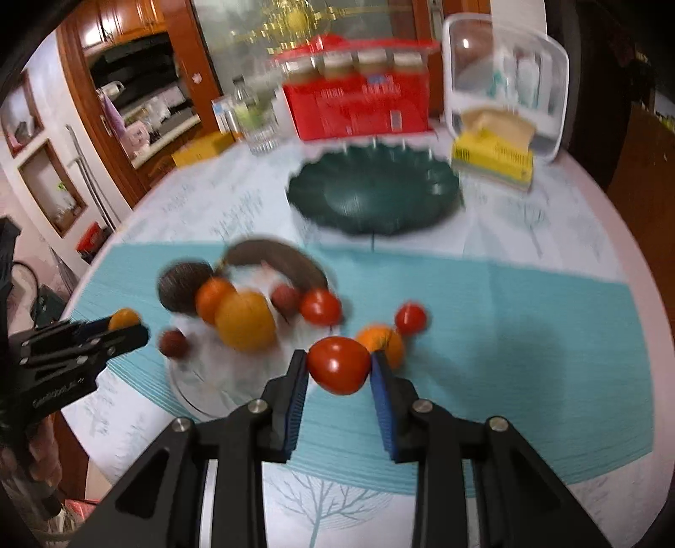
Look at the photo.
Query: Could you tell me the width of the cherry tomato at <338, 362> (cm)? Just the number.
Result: 2.8
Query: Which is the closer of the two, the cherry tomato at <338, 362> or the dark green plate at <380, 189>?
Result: cherry tomato
